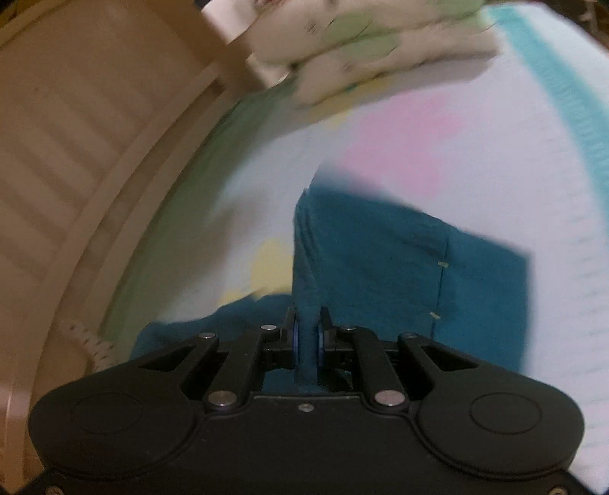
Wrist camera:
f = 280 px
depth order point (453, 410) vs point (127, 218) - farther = point (127, 218)
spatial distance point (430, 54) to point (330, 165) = 35.1cm
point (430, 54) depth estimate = 46.2cm
